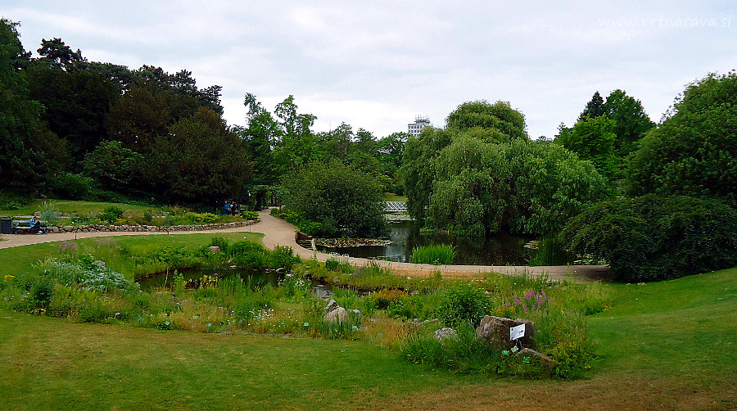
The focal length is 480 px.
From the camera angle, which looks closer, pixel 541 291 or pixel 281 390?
pixel 281 390

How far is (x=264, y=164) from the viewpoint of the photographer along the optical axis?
46.0 metres

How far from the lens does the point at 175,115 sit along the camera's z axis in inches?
1641

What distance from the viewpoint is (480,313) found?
765cm

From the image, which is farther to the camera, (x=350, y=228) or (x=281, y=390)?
(x=350, y=228)

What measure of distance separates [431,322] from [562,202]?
16830 millimetres

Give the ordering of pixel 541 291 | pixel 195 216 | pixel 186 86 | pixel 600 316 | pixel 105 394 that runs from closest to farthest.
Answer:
pixel 105 394, pixel 600 316, pixel 541 291, pixel 195 216, pixel 186 86

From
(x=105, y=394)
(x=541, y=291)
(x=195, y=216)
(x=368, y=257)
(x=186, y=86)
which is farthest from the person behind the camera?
(x=186, y=86)

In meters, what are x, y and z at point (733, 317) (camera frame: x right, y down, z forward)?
(5.50, 1.68, 7.17)

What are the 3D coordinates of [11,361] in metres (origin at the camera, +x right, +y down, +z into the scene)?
(-4.51, 1.97, 6.00)

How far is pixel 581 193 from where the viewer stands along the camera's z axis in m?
23.5

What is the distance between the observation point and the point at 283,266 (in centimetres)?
1708

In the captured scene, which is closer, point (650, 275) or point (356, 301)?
point (356, 301)

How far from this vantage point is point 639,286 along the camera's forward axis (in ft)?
41.2

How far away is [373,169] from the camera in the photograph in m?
47.4

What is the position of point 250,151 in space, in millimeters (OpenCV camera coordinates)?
(-12200, -5654, 49375)

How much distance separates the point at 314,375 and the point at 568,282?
959cm

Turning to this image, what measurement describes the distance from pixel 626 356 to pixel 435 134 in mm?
26221

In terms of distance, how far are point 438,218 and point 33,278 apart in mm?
18587

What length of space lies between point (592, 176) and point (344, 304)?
18093 mm

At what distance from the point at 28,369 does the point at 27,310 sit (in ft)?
12.5

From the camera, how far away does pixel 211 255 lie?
17797 millimetres

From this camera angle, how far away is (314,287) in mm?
14414
